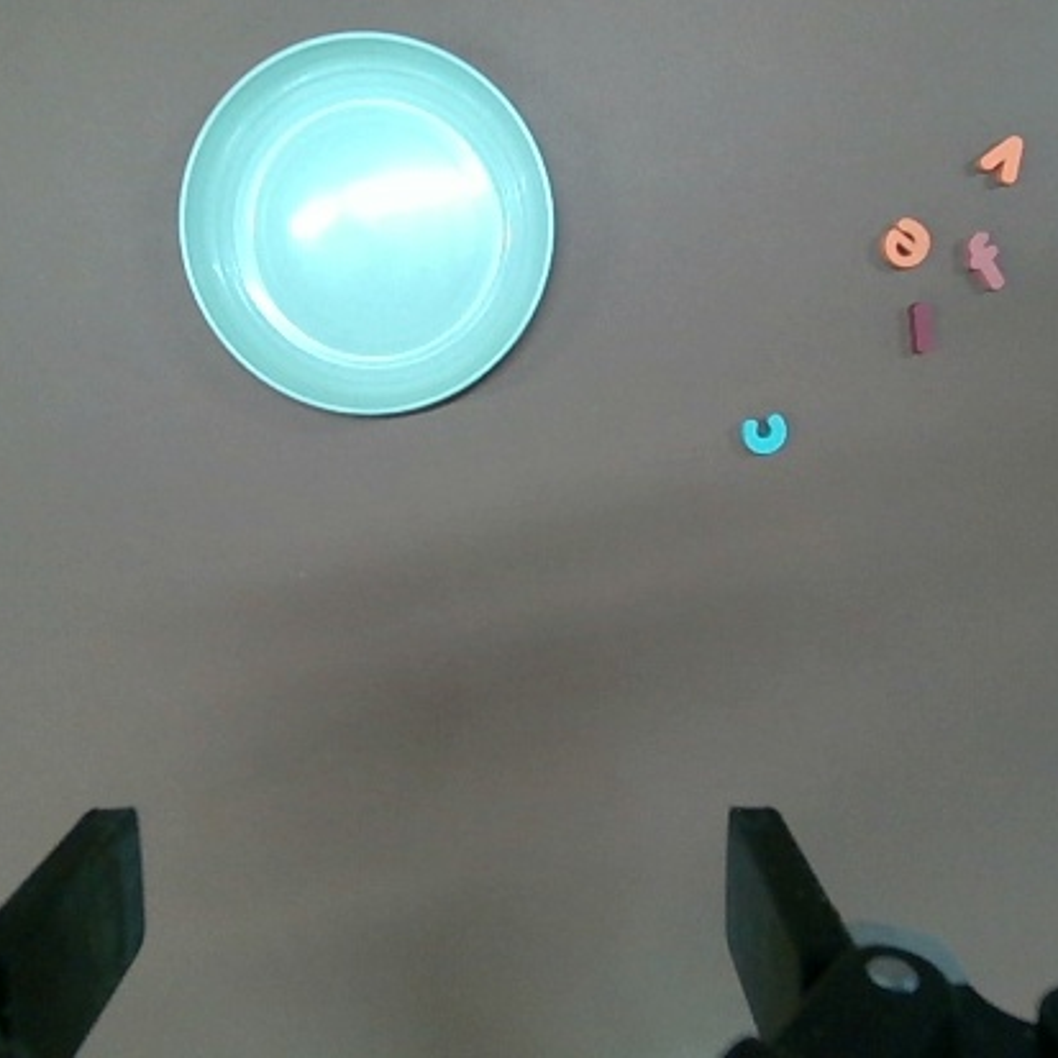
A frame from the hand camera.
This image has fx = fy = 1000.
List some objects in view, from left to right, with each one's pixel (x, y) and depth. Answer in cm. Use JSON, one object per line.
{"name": "mint green plate", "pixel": [367, 219], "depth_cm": 54.2}
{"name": "blue letter", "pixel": [754, 439], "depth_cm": 56.7}
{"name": "orange letter", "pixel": [908, 242], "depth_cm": 55.1}
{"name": "pink letter", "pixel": [982, 254], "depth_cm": 55.3}
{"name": "orange letter", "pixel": [1002, 160], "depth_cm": 54.6}

